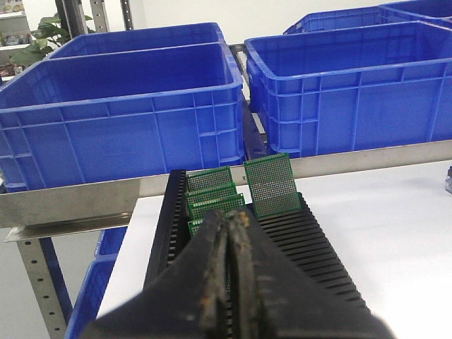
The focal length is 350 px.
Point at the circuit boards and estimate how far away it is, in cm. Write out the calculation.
Location: (272, 185)
Endpoints: (265, 157), (279, 213)
Apparent size = √((279 - 265)² + (213 - 157)²) = 58 px
True size ≈ 7.4 cm
Depth = focal length × true size / apparent size = 350 × 7.4 / 58 = 44.7 cm
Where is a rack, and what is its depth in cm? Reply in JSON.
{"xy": [311, 247], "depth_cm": 37.2}
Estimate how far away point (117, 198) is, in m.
0.61
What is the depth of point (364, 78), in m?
0.55
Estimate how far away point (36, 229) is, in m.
0.63
